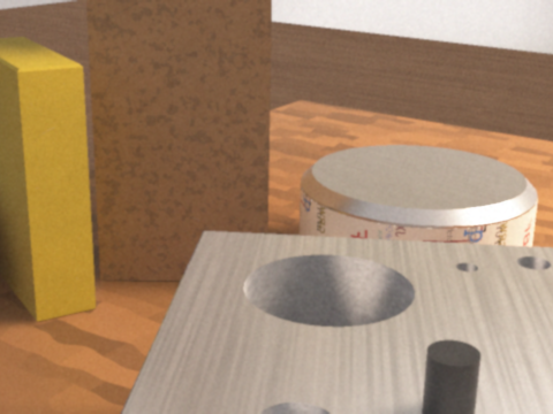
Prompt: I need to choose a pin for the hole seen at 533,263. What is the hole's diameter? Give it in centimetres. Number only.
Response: 0.8

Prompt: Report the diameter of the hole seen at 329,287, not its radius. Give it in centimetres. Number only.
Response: 3.7

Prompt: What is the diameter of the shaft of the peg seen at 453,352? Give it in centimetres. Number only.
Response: 0.9

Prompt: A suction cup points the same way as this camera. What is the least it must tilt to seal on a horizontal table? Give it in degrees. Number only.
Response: 70

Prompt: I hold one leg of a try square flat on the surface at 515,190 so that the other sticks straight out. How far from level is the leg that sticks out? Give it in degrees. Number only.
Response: 89

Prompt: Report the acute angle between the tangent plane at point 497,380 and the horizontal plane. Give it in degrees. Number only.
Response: 0

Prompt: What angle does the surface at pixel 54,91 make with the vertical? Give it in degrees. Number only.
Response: 0

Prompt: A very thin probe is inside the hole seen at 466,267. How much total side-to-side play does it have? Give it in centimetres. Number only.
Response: 0.5

